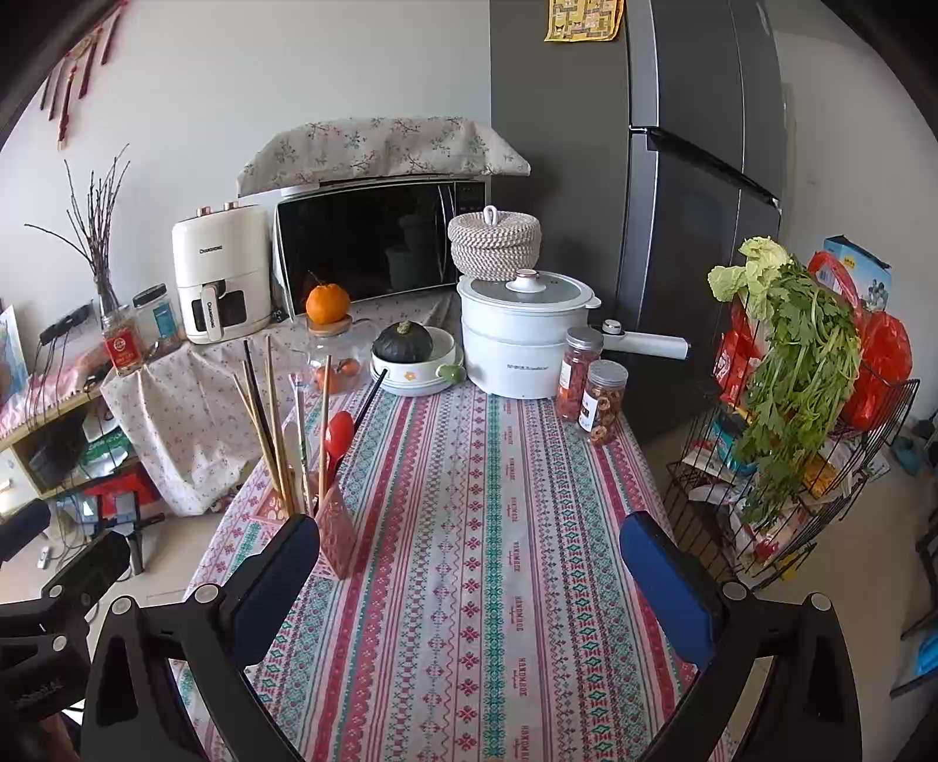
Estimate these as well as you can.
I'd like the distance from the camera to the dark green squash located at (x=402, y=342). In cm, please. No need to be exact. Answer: about 59 cm
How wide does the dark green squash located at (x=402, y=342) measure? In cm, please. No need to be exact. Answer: about 10 cm
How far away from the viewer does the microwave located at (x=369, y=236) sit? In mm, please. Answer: about 648 mm
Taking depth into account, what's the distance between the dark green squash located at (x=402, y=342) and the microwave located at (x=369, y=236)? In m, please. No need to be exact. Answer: about 0.26 m
